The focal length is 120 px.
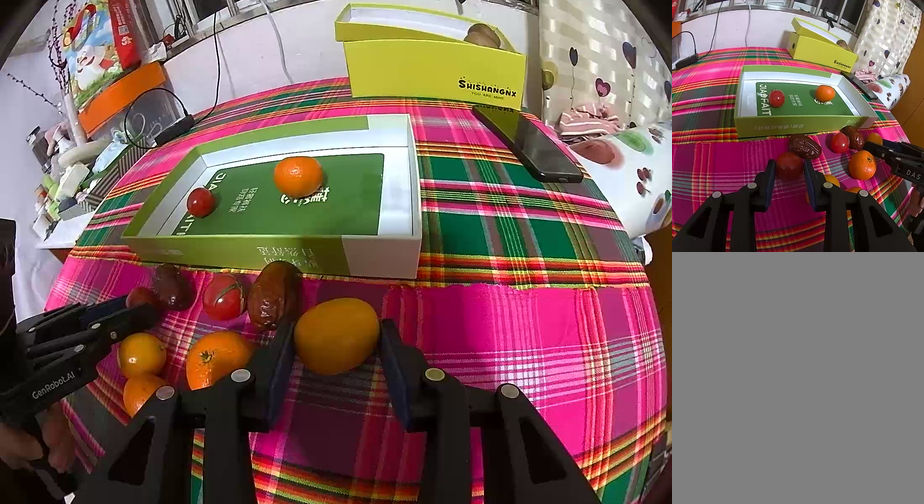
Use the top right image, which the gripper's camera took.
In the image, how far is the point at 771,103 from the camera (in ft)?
0.571

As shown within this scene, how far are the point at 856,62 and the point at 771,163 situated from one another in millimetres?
774

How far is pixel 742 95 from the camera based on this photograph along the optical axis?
186 mm

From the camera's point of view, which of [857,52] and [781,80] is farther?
[857,52]

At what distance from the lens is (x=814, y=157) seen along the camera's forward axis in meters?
0.134

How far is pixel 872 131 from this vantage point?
0.221 m

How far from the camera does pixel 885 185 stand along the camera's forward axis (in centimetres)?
14.3

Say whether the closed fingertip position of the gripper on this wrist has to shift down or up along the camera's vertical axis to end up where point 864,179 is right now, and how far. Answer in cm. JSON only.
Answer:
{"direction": "down", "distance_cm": 2.7}

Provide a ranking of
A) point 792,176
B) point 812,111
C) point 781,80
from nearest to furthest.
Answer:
point 792,176
point 812,111
point 781,80

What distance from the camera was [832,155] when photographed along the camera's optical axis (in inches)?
6.18

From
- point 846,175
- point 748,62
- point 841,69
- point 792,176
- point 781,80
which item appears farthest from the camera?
point 841,69

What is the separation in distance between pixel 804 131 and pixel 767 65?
6.07 inches

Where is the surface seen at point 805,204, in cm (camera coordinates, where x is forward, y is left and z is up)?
(10.7, -0.9, -8.3)

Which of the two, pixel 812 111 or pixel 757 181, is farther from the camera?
pixel 812 111

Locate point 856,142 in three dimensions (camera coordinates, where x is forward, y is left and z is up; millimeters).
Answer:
(162, -87, -23)

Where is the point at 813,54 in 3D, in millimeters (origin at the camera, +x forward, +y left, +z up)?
(383, -62, 265)

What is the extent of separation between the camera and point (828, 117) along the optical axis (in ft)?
0.498

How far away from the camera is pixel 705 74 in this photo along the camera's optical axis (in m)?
0.212

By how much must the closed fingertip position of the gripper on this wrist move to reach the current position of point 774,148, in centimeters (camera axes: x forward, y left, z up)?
(1.2, 1.9, 1.4)

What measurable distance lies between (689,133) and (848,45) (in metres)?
0.838

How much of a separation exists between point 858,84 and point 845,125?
0.277 meters

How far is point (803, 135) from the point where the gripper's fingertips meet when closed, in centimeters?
3.6

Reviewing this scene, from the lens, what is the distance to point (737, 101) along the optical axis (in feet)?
0.437

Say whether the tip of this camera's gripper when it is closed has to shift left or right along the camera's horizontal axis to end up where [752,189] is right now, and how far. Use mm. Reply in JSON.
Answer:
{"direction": "left", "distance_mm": 22}

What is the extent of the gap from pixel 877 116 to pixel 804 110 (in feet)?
0.480

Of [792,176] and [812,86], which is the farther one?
[812,86]

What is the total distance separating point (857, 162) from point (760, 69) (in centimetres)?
23.3
